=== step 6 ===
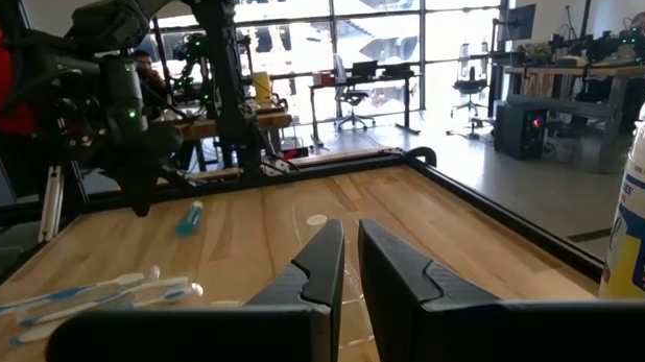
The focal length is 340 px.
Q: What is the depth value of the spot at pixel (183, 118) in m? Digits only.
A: 1.72
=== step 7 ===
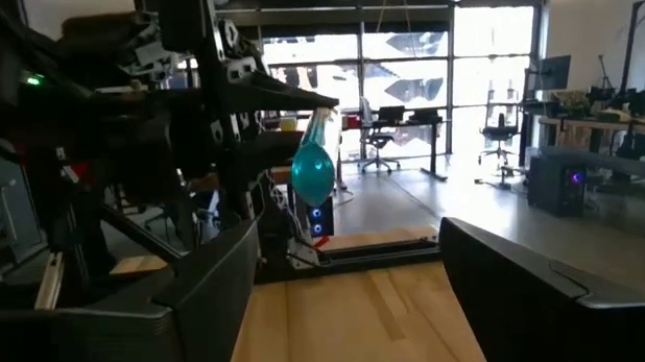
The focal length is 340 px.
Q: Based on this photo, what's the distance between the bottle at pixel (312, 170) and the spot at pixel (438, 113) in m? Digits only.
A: 4.57
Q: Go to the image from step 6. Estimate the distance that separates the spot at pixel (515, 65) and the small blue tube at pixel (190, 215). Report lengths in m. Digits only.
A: 3.75
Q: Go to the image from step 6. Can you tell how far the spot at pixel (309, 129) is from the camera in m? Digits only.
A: 4.18
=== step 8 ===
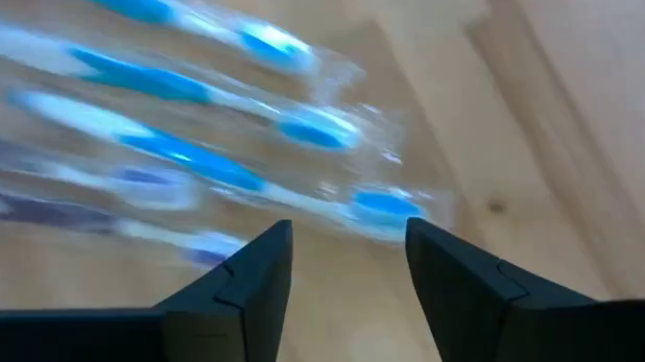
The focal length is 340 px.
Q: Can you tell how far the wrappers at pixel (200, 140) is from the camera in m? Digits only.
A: 0.15
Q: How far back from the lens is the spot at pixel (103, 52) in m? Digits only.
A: 0.15
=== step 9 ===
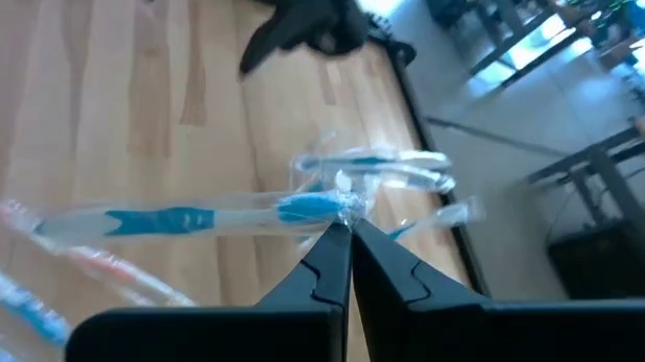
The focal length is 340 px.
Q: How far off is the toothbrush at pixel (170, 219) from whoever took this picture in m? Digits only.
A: 0.14
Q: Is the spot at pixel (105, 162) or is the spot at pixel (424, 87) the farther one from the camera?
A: spot at pixel (424, 87)
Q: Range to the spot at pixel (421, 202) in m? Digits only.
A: 0.58
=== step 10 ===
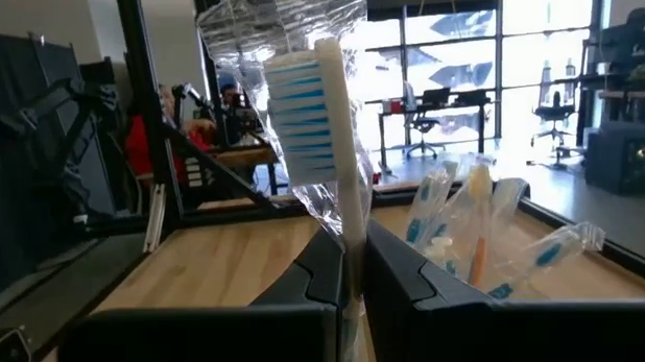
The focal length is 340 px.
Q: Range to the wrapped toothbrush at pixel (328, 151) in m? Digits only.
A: 0.09
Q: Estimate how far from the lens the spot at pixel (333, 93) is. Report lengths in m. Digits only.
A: 0.08
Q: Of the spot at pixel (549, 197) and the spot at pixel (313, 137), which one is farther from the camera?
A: spot at pixel (549, 197)
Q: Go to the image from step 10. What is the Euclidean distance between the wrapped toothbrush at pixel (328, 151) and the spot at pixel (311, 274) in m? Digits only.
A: 0.03
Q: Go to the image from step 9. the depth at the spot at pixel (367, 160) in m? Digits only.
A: 0.40
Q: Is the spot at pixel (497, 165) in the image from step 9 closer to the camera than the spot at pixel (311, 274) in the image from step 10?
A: No.
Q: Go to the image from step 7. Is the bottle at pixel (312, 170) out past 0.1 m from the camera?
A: Yes.
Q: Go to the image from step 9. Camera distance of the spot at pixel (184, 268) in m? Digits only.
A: 0.33
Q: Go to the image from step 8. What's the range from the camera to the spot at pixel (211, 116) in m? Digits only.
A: 0.15
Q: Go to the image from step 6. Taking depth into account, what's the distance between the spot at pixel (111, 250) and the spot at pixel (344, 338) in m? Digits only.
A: 0.42
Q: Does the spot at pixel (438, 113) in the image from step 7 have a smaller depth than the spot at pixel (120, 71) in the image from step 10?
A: No.
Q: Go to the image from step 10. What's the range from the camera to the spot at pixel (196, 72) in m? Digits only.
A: 3.48
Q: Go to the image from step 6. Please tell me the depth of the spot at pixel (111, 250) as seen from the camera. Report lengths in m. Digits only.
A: 0.54
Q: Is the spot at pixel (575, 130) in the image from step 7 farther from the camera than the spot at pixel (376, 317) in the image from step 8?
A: Yes.
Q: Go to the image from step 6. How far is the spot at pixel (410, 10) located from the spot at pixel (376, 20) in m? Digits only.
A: 0.47
